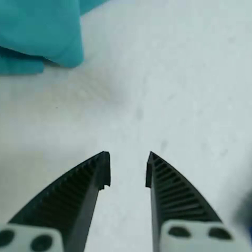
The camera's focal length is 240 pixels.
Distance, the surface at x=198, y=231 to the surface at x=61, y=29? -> 12.0 cm
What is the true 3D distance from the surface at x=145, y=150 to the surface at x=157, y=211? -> 8.2 cm
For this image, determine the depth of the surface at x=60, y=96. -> 16.2 cm
